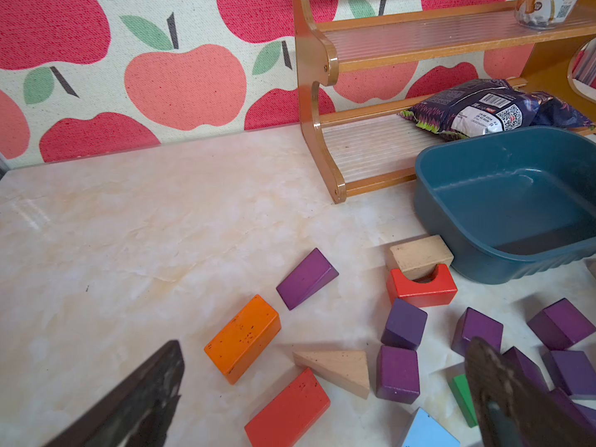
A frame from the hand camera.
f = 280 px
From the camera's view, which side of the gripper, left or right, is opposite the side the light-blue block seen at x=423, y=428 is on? left
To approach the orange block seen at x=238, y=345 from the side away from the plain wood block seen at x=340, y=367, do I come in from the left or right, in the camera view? left
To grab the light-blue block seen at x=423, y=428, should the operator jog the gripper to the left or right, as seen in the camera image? right
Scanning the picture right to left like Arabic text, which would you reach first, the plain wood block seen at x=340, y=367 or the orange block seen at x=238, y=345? the plain wood block
